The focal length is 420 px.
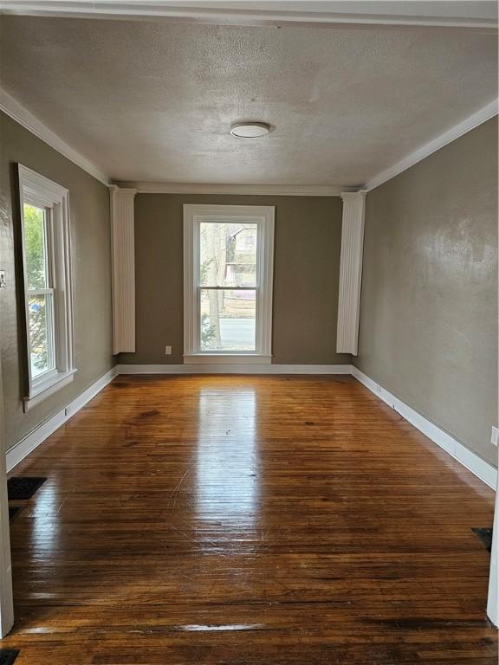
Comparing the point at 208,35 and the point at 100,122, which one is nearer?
the point at 208,35

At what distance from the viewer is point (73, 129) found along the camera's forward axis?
3.44 m

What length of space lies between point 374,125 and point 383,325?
2296 millimetres

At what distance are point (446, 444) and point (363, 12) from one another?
3081 millimetres

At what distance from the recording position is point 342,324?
232 inches

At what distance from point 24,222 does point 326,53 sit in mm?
2398

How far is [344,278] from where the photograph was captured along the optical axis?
580cm

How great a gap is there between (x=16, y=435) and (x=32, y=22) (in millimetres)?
2548

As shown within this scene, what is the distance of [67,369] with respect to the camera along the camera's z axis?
157 inches

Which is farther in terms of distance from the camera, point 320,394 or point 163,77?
point 320,394

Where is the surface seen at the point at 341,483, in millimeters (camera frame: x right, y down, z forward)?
(625, 1023, 2875)

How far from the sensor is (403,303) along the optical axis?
14.1 feet

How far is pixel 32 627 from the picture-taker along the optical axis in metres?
1.66

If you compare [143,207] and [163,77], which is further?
[143,207]

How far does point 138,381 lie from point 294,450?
2798 mm

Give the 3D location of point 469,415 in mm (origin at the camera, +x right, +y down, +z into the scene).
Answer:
(1620, 610, 3133)

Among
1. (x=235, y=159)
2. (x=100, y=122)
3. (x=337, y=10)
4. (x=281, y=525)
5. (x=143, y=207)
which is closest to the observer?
(x=337, y=10)

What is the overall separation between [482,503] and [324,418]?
1.71 meters

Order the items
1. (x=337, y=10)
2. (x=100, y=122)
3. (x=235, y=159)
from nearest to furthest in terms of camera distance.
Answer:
(x=337, y=10), (x=100, y=122), (x=235, y=159)

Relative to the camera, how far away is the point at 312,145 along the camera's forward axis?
381 centimetres

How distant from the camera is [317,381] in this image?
18.5 feet

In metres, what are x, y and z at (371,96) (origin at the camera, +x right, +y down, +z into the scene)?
(0.79, -1.52, 2.74)

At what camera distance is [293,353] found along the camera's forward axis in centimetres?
600
